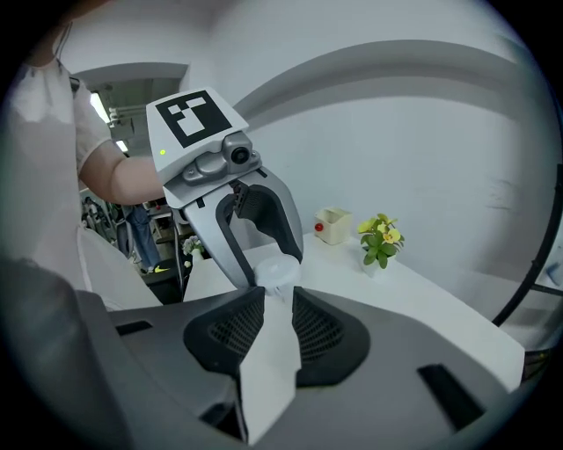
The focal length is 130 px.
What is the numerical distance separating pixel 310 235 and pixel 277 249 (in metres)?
0.163

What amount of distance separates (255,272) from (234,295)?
6.4 centimetres

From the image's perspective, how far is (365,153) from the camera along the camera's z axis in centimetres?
49.0

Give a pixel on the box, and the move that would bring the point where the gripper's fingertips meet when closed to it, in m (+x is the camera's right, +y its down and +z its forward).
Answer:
[332,224], offset (0.173, -0.047, 0.332)

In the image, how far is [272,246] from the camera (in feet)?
1.639

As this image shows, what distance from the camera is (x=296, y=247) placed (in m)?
0.139

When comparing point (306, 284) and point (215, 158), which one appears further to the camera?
point (306, 284)

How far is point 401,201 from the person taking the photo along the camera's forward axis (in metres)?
0.458

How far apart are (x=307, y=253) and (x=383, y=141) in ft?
1.832

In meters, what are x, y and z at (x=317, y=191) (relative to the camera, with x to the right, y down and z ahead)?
(0.186, -0.176, 0.710)

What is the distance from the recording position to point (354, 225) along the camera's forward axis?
63.7cm

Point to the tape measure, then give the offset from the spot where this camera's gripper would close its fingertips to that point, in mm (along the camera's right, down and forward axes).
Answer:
(278, 271), offset (2, -5, 21)

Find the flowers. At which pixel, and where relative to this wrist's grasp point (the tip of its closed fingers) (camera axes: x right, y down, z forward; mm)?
(380, 238), offset (223, -18, 150)

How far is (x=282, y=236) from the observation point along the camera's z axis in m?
0.146

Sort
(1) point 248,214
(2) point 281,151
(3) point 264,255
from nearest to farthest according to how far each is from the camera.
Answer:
(1) point 248,214
(3) point 264,255
(2) point 281,151

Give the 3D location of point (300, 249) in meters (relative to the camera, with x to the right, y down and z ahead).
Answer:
(0.018, 0.028, 0.140)

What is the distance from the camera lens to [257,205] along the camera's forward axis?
0.496 ft

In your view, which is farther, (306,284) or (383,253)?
(306,284)

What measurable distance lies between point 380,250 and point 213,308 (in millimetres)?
324

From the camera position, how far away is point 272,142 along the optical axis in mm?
777
